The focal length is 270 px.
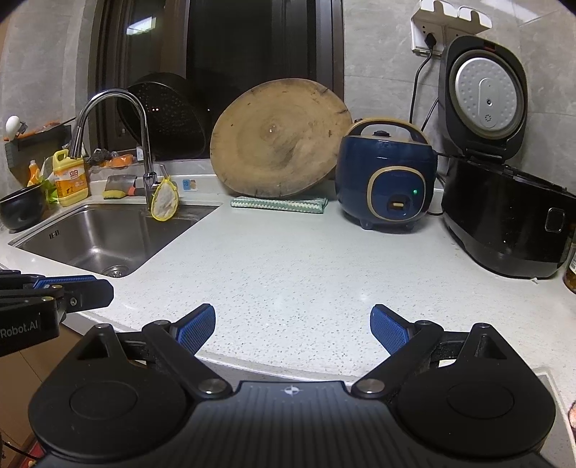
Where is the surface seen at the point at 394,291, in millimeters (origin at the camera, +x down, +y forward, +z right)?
(63, 344, 138)

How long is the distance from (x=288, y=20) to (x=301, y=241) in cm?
70.2

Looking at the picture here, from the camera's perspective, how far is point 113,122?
93.1 centimetres

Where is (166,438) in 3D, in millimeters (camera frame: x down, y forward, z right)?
(37, 37, -24)

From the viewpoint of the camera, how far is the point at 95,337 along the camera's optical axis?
7.1cm

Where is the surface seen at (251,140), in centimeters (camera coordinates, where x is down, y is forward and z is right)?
(-27.6, 67.5, -10.9)

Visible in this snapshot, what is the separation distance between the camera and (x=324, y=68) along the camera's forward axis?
664mm

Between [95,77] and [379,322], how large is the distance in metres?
1.376

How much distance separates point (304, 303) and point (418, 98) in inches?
23.92

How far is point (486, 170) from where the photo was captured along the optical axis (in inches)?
13.77

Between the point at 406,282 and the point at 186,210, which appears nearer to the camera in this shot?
the point at 406,282

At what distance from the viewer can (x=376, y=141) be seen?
448 mm

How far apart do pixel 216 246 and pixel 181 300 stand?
160 millimetres

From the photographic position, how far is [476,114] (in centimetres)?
48.0

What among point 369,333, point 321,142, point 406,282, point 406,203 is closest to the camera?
point 369,333

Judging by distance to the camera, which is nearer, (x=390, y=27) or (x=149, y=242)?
(x=390, y=27)

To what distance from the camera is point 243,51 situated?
69.2cm

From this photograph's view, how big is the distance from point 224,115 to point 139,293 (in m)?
0.568

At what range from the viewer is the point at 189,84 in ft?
1.974

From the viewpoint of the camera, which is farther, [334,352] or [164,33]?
[164,33]

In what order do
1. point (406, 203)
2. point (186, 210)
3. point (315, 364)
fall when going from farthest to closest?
point (186, 210) → point (406, 203) → point (315, 364)

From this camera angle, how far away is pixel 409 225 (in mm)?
536

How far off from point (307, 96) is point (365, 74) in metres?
0.170
